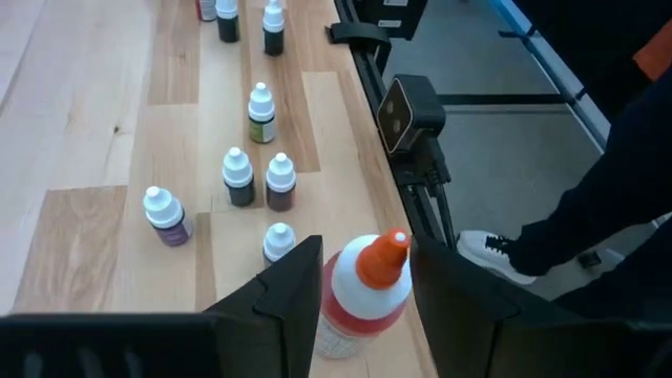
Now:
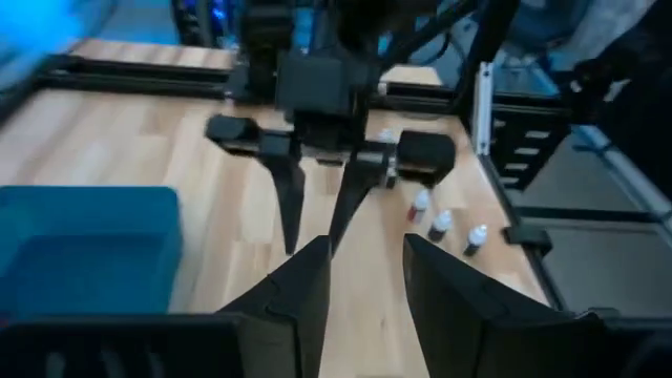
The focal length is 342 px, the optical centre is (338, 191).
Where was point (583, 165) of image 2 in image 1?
[505, 51]
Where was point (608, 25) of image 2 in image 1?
out of view
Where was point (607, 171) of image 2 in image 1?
[528, 56]
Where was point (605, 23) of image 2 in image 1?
out of view
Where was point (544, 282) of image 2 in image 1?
[365, 78]
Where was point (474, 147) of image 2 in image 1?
out of view
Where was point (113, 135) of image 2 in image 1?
out of view
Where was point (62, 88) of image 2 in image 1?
out of view
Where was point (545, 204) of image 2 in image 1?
[464, 90]
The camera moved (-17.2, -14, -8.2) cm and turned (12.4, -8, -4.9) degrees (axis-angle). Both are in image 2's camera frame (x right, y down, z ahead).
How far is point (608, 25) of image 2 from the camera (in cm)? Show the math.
Same point in image 1: out of view, so can't triangulate
Depth by eye: about 208.9 cm
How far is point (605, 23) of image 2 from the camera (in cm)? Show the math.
Same point in image 1: out of view, so can't triangulate
Depth by eye: about 210.3 cm
